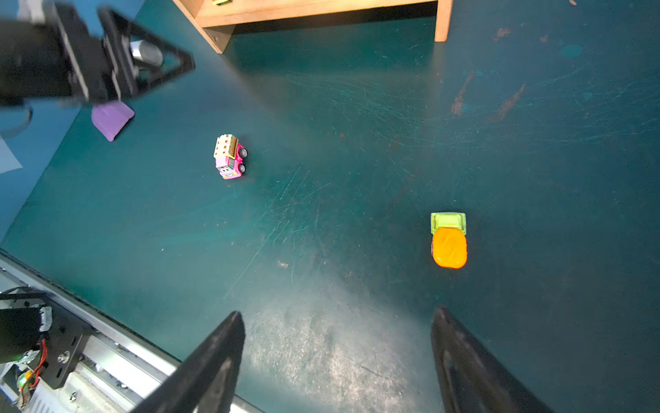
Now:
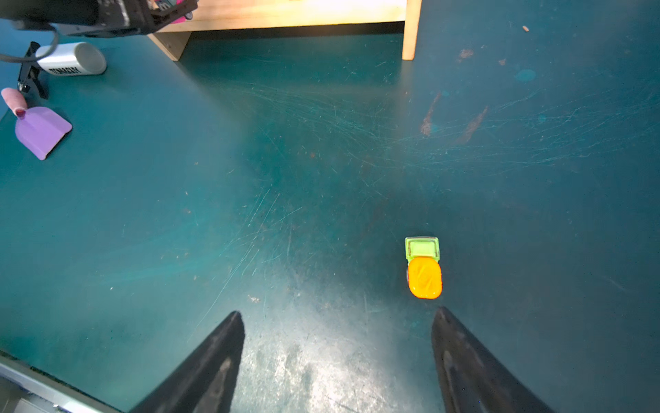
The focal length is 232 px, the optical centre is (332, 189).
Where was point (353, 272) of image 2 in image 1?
[377, 244]
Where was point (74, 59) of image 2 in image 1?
[138, 55]
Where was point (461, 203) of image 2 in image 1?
[492, 181]
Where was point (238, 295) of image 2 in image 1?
[269, 261]
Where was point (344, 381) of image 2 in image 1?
[365, 344]
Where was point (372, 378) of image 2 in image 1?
[392, 344]
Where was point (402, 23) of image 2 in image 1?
[435, 4]
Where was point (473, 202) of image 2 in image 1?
[505, 181]
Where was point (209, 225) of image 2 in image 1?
[245, 198]
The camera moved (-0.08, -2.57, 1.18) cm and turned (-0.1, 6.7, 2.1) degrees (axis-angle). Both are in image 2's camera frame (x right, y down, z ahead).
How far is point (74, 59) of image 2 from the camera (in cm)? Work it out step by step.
Match in image 1: (138, 55)
Lens distortion: small, but non-square pixels can throw off triangulation
Estimated depth ≈ 40.0 cm
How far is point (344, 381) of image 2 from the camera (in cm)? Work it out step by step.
Match in image 1: (365, 344)
Lens distortion: small, but non-square pixels can throw off triangulation
Estimated depth ≈ 20.6 cm
